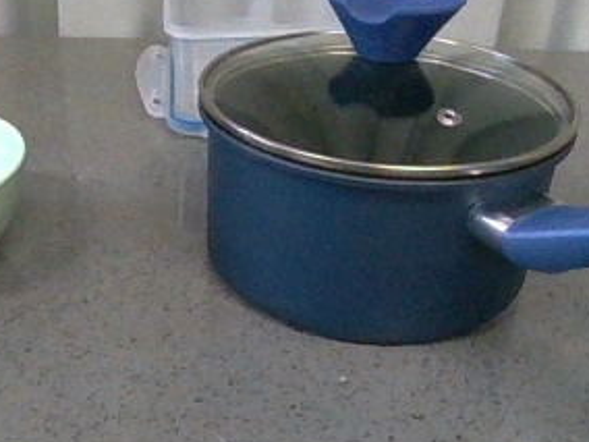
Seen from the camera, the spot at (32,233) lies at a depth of 43.2 centimeters.
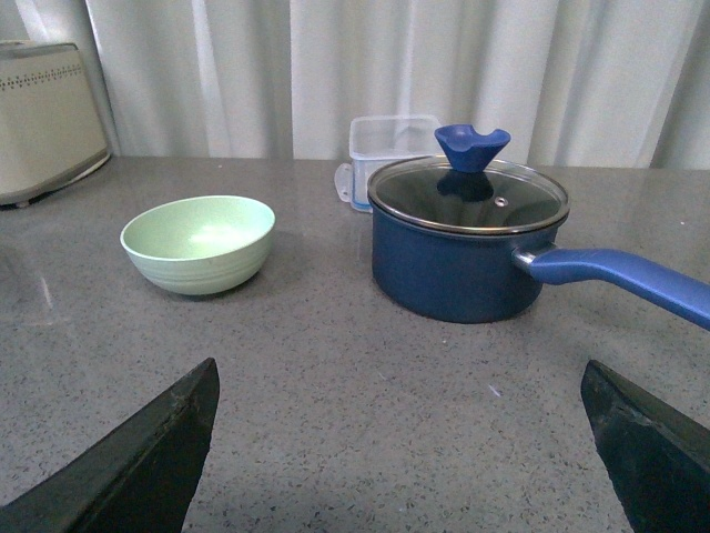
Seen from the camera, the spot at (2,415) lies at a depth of 28.5 centimeters.
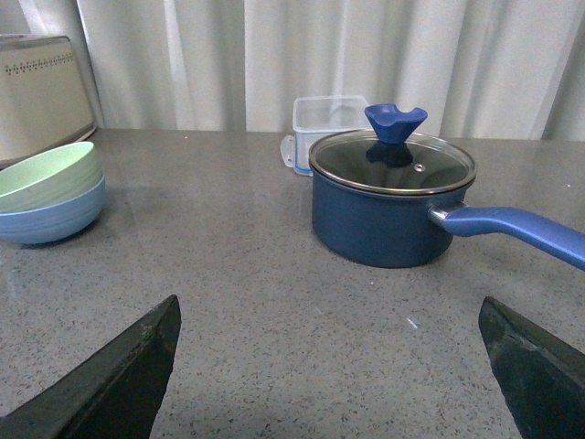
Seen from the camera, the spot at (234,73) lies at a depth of 72.1 centimeters.
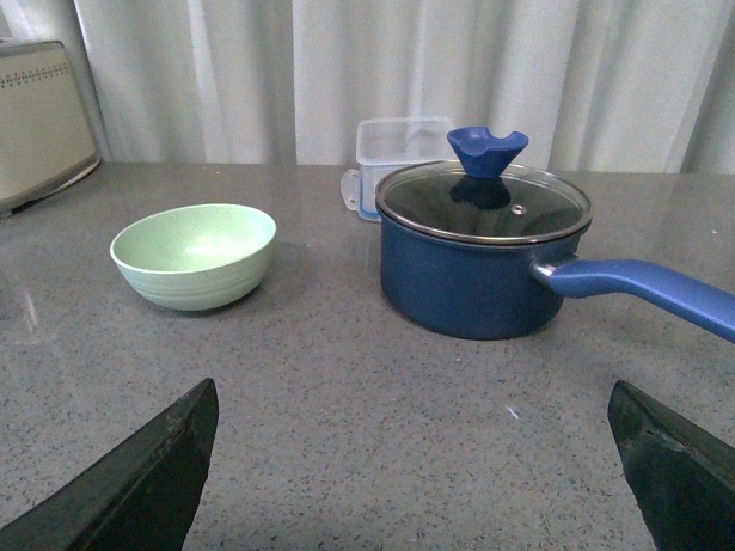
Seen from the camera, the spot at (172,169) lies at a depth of 73.5 centimeters.
